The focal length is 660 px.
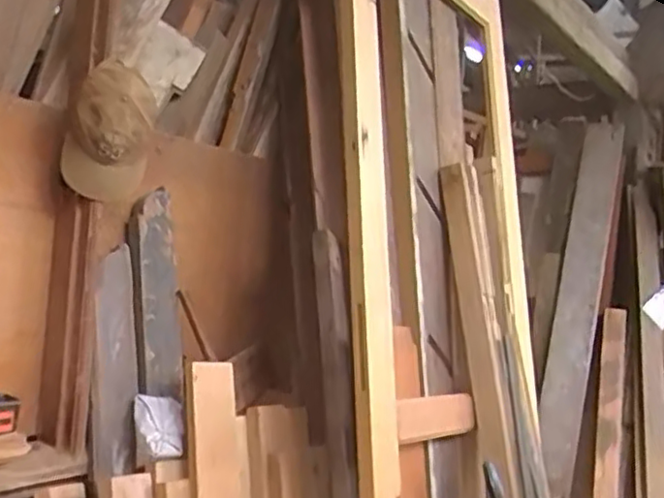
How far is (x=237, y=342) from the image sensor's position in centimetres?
178.3

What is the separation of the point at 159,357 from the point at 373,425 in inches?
19.03

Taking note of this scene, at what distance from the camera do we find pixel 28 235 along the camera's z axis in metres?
1.35

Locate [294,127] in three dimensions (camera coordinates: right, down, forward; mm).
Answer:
(-97, -311, 1694)

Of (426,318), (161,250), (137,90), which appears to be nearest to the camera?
(137,90)

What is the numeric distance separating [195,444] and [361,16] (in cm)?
90.4

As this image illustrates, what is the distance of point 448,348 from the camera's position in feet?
5.32

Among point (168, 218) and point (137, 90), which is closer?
point (137, 90)

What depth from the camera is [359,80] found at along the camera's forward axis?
4.303 feet

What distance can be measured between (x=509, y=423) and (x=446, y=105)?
2.565 ft

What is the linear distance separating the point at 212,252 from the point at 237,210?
0.437 feet

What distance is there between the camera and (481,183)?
5.457ft

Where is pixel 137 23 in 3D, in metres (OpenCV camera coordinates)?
(-0.419, -0.484, 1.423)

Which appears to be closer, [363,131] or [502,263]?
[363,131]

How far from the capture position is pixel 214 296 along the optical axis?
183.9 centimetres

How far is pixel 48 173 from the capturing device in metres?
1.38

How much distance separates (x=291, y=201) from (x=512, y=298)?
0.64 m

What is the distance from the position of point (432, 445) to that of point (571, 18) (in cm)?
140.8

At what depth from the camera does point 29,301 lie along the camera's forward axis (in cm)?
134.5

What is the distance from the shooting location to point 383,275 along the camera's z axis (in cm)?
133.4

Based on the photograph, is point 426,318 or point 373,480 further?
point 426,318

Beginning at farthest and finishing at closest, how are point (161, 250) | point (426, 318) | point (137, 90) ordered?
1. point (426, 318)
2. point (161, 250)
3. point (137, 90)

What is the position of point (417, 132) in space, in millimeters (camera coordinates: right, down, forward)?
(201, -275, 1561)
